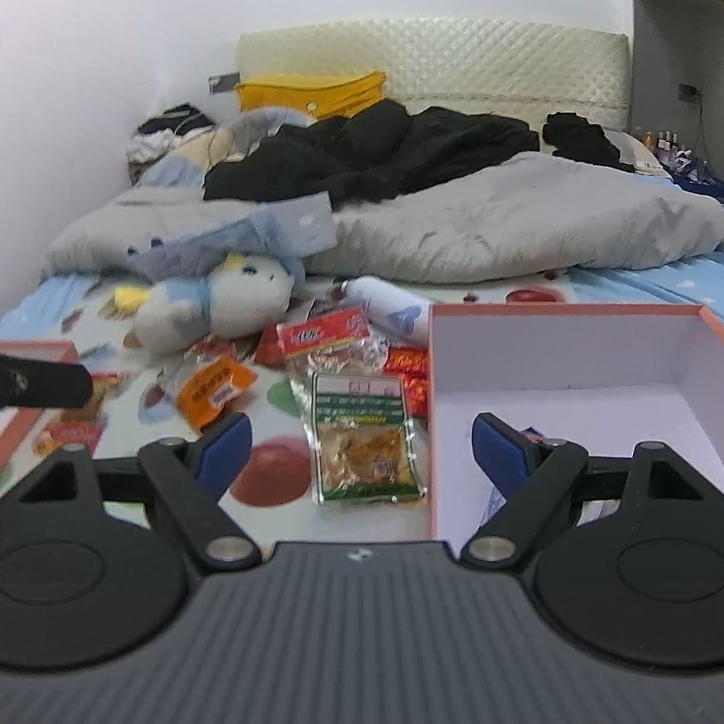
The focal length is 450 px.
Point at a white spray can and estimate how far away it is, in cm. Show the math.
Pixel: (393, 308)
Opposite edges: (379, 327), (396, 286)
Span in the image = √((396 − 379)² + (327 − 286)²) = 44 px
True span ≈ 5.8 cm
Depth = focal length × true span ÷ span in the image = 450 × 5.8 ÷ 44 = 59.3 cm
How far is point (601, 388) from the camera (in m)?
0.476
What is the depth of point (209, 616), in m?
0.042
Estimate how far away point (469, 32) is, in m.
1.621
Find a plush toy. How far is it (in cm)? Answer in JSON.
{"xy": [242, 295], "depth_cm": 56.5}
